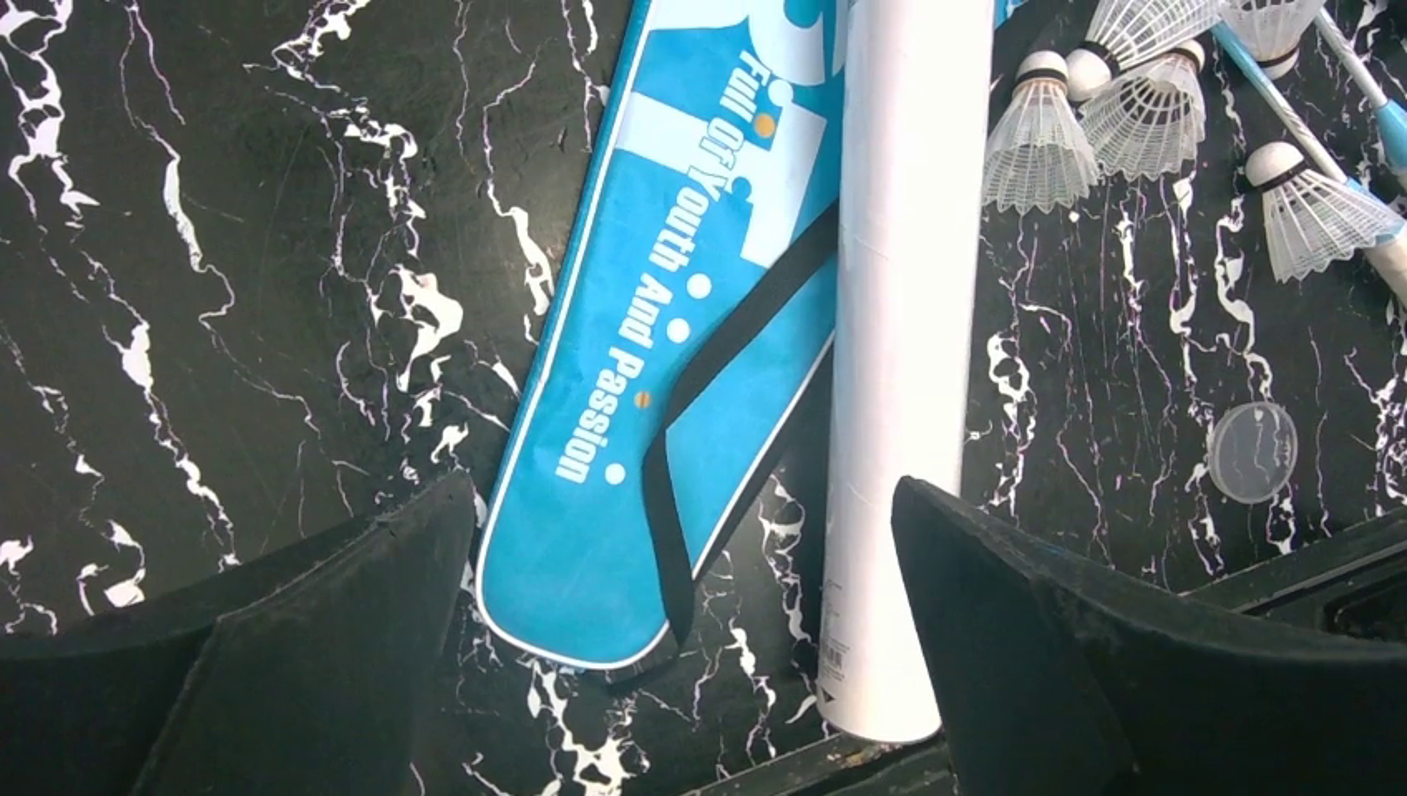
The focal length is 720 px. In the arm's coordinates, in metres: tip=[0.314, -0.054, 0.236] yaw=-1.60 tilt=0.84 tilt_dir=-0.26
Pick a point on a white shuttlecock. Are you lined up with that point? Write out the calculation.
White shuttlecock: at (1037, 166)
Going straight down, the gripper lands at: (581, 415)
Gap right in the picture ≈ 0.235 m
Gap up in the picture ≈ 0.130 m
Picture right, in the arm's axes = (cos(yaw), sin(yaw)) = (cos(-1.60), sin(-1.60)) = (-0.029, -1.000)
Picture up, in the arm's axes = (-sin(yaw), cos(yaw)) = (1.000, -0.029)
Move = gap right × picture right + gap up × picture up = 0.235 × (-0.029, -1.000) + 0.130 × (1.000, -0.029) = (0.123, -0.239) m
Goal = tip + move = (0.314, -0.054) + (0.123, -0.239) = (0.437, -0.293) m
Length of the move = √(0.123² + (-0.239)²) = 0.269 m
Lined up (within 0.02 m)? 0.269 ≥ 0.02, so no
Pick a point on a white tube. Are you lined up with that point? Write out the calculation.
White tube: at (916, 75)
Going straight down, the gripper lands at: (581, 415)
Gap right in the picture ≈ 0.142 m
Gap up in the picture ≈ 0.153 m
Picture right, in the arm's axes = (cos(yaw), sin(yaw)) = (cos(-1.60), sin(-1.60)) = (-0.029, -1.000)
Picture up, in the arm's axes = (-sin(yaw), cos(yaw)) = (1.000, -0.029)
Move = gap right × picture right + gap up × picture up = 0.142 × (-0.029, -1.000) + 0.153 × (1.000, -0.029) = (0.149, -0.146) m
Goal = tip + move = (0.314, -0.054) + (0.149, -0.146) = (0.463, -0.200) m
Length of the move = √(0.149² + (-0.146)²) = 0.209 m
Lined up (within 0.02 m)? 0.209 ≥ 0.02, so no
